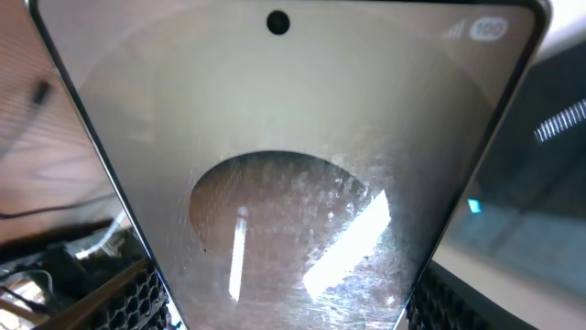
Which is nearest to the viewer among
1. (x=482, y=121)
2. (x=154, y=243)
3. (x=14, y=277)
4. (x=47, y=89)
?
(x=482, y=121)

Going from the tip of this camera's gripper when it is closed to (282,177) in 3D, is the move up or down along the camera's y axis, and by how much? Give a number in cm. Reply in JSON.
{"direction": "up", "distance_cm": 3.1}

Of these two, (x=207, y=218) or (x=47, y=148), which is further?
(x=47, y=148)

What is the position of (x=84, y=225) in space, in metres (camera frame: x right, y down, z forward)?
(-0.439, 0.124, 0.614)

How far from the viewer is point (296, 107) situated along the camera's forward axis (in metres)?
0.063

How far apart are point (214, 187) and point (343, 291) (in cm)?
5.1

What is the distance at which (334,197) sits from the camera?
0.074 metres

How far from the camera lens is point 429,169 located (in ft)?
0.226

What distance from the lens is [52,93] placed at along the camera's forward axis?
1.008 ft

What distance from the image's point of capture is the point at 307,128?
65 mm

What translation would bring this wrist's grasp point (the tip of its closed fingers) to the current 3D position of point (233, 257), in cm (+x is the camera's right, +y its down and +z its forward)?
(-1.7, -0.8, -1.0)

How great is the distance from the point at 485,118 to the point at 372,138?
0.94 inches

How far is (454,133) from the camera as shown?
0.211 feet

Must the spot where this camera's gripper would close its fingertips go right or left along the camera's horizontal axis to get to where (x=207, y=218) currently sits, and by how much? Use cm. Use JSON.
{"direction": "left", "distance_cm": 2.2}

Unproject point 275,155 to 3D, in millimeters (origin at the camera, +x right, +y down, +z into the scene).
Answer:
(-5, -2, 69)

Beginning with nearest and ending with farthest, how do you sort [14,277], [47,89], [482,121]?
[482,121], [47,89], [14,277]

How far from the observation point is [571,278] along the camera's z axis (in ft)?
3.111

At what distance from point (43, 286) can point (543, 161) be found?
1.151m

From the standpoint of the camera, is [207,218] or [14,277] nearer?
[207,218]

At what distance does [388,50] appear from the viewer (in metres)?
0.056

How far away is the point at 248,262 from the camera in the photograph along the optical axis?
0.282ft

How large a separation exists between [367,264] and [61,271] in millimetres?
613

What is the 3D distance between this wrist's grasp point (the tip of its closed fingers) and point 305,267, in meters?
0.011

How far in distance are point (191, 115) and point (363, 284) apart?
0.222 feet

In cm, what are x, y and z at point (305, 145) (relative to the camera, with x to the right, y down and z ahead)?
(0.2, -0.5, 6.7)

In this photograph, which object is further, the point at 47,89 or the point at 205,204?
the point at 47,89
